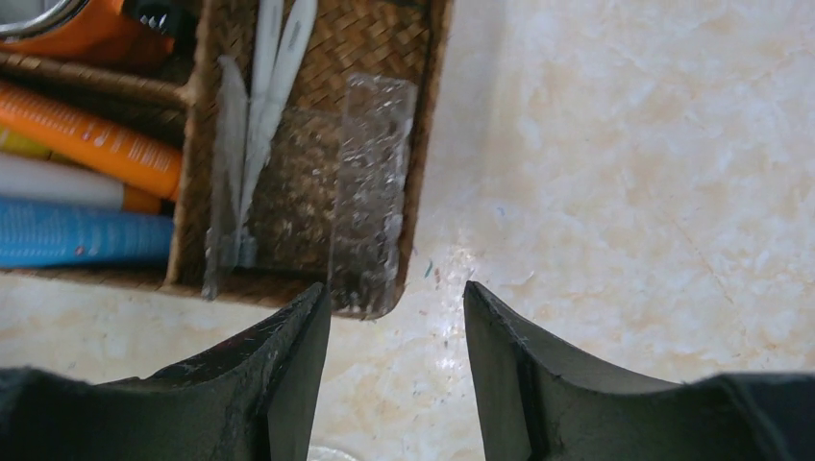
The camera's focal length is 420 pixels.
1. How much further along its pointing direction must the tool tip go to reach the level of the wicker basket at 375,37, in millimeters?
The wicker basket at 375,37: 188 mm.
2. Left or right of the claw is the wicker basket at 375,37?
Left, judging by the image.
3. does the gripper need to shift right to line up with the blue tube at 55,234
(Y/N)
N
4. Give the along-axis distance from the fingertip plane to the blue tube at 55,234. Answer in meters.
Around 0.042 m forward.
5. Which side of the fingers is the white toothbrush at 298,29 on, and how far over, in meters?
0.063 m left, approximately.
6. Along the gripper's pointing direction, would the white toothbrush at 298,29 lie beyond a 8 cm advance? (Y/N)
Y
